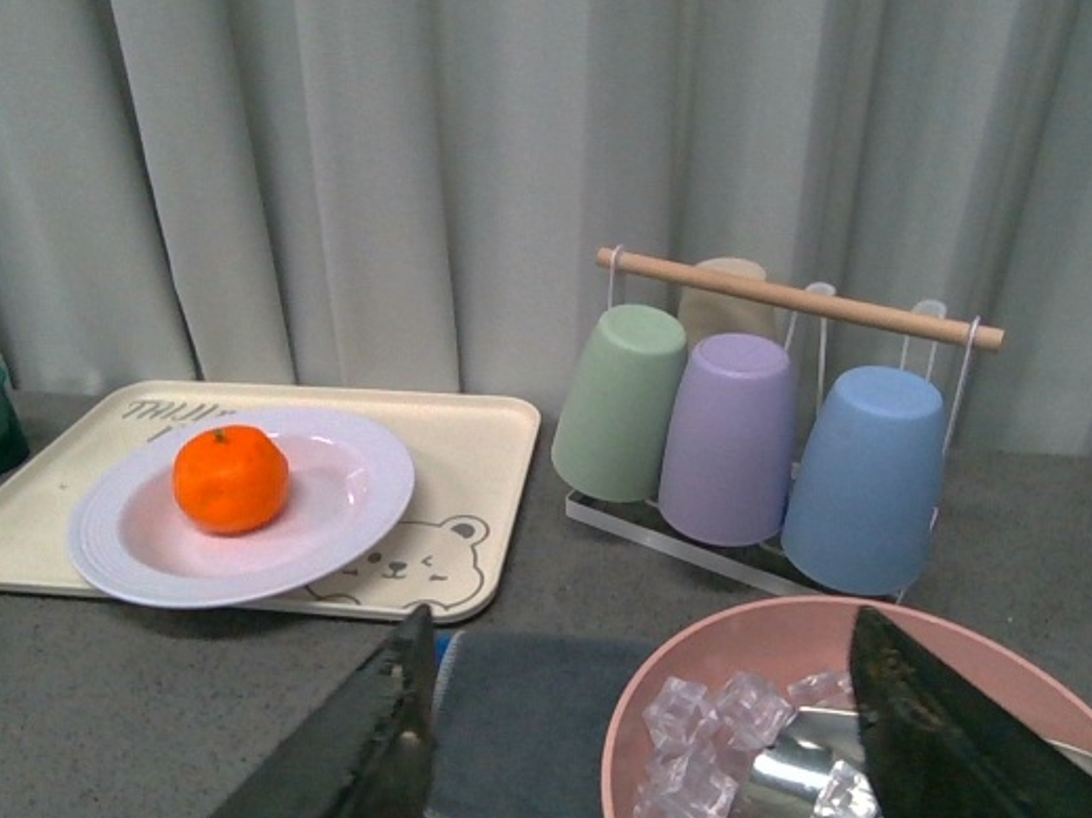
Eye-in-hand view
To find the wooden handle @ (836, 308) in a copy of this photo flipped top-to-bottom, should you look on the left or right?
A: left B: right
B
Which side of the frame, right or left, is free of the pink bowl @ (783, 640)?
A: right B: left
B
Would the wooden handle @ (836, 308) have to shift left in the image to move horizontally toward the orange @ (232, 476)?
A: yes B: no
A
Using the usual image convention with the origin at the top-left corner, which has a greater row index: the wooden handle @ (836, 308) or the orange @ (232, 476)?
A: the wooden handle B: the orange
B
